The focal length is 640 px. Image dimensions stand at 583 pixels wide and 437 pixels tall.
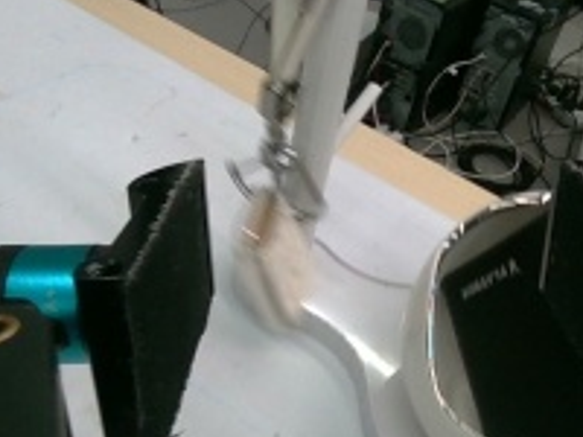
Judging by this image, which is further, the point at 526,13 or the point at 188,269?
the point at 526,13

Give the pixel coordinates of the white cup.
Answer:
[441,374]

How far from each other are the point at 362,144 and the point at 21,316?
0.424 m

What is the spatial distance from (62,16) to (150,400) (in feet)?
1.728

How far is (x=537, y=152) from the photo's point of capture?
1670 millimetres

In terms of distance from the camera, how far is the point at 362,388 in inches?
11.55

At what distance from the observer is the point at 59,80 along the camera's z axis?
0.471m

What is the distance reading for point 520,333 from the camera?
251mm

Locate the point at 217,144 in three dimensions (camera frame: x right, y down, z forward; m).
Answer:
(-0.050, -0.050, 0.438)

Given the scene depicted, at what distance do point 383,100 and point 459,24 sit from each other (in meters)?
0.258

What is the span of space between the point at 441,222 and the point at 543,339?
6.69 inches

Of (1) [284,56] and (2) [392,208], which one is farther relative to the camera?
(2) [392,208]

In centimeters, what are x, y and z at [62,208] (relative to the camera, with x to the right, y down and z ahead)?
(-13.0, -0.6, 37.2)

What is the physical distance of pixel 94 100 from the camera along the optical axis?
0.458m

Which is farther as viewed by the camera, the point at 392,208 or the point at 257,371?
the point at 392,208

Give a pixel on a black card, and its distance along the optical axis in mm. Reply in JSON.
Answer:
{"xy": [529, 359], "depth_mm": 245}

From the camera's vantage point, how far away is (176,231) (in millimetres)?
94

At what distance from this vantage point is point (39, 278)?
82mm

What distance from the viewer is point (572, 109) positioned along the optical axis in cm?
179.6
